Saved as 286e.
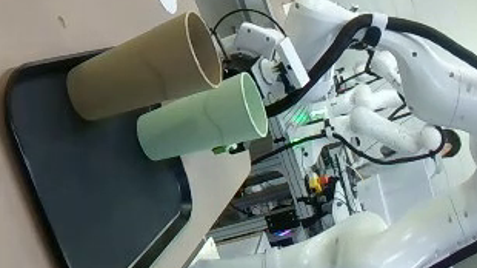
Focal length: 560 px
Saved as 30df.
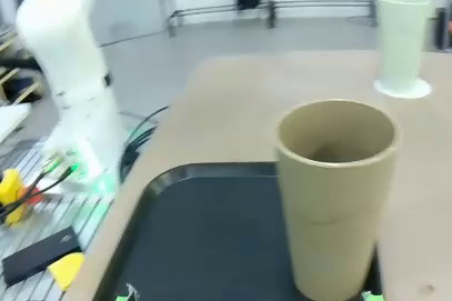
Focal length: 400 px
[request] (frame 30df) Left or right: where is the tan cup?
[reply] right
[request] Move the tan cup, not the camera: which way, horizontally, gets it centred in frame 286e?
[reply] right
